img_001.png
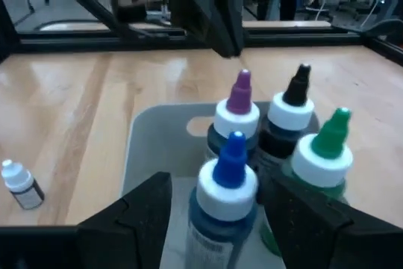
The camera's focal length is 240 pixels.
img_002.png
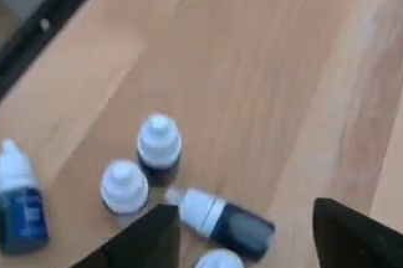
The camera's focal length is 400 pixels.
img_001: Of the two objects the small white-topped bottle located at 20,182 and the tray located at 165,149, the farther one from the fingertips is the small white-topped bottle.
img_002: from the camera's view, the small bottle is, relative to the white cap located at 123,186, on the left.
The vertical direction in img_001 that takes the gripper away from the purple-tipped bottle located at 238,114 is down.
